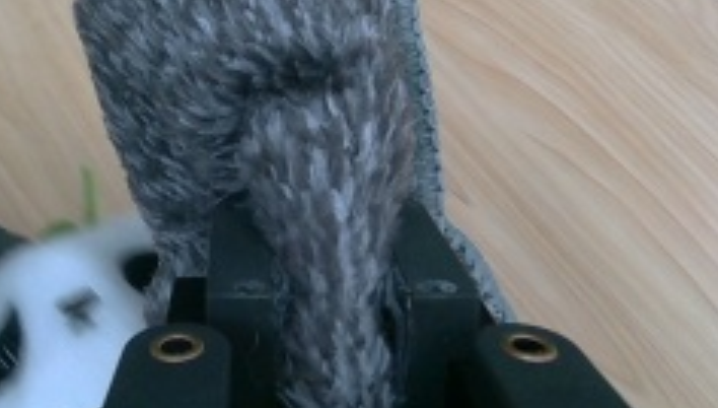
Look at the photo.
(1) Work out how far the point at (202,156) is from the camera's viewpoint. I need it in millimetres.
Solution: About 95 mm
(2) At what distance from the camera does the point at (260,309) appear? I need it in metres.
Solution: About 0.077 m
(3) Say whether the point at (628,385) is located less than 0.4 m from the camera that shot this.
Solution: Yes
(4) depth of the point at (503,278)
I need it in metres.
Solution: About 0.286 m
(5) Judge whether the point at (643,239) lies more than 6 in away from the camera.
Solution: Yes
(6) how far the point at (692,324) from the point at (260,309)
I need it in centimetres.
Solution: About 25.8 cm
